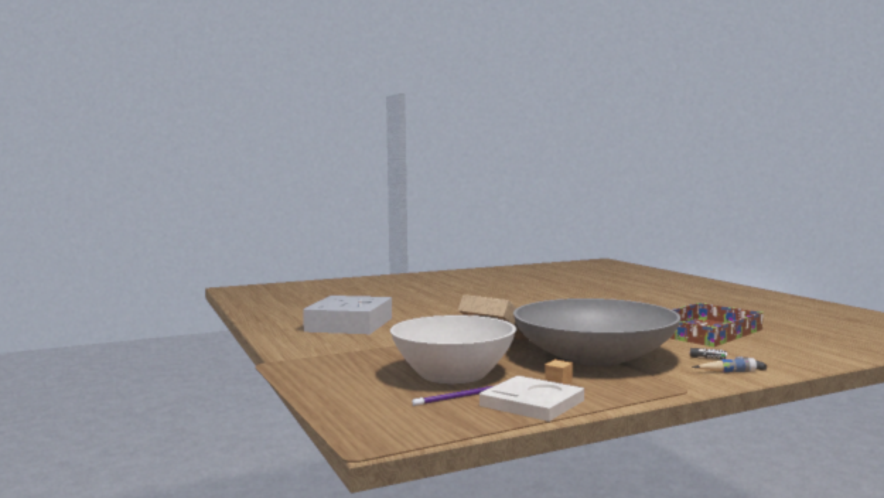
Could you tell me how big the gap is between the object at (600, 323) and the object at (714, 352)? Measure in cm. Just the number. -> 4.3
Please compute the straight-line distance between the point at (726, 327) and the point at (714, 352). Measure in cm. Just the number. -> 11.4
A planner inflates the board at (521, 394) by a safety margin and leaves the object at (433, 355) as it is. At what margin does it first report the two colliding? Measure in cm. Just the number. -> 3.7
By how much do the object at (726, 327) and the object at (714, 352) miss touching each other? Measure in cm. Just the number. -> 6.6
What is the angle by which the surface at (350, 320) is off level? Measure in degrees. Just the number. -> 90
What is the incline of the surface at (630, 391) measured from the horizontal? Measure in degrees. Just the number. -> 0
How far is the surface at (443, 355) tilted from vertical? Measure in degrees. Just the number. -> 26
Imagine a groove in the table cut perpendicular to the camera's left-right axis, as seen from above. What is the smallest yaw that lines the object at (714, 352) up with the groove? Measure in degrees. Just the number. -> 65
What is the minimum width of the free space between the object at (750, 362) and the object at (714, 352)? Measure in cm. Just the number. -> 4.1
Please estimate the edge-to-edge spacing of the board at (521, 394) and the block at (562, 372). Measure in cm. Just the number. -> 3.4
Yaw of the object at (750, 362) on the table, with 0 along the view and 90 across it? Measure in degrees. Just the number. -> 86
